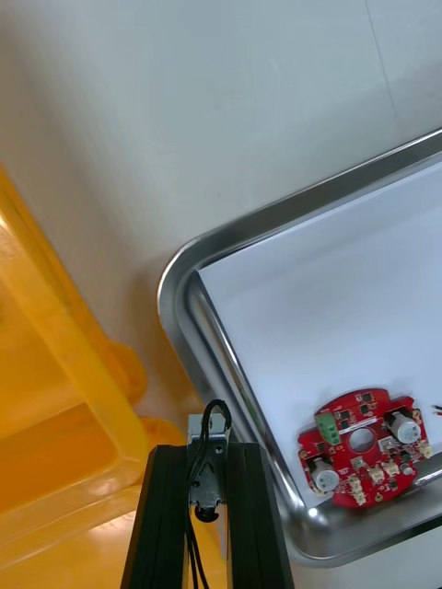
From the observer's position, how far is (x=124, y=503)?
0.580ft

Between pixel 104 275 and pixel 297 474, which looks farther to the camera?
pixel 297 474

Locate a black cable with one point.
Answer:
(203, 438)

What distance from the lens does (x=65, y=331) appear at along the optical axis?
14.9cm

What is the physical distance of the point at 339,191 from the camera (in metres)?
0.181

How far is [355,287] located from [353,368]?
2.27 inches

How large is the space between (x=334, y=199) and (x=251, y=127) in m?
0.061

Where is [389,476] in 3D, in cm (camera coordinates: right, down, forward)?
(12.7, 13.7, 25.6)

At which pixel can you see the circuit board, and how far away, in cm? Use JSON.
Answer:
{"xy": [362, 445], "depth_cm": 25.6}

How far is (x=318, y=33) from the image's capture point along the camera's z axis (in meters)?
0.187

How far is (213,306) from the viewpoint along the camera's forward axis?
0.725ft

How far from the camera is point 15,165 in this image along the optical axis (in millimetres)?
193

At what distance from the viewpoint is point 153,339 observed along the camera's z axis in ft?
0.746

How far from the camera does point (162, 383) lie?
0.237 m

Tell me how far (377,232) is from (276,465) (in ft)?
0.577

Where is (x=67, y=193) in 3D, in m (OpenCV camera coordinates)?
(-0.080, -0.051, 0.199)

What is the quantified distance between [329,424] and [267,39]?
0.232m

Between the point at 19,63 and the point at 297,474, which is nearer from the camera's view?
the point at 19,63

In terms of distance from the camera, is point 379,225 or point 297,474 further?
point 297,474
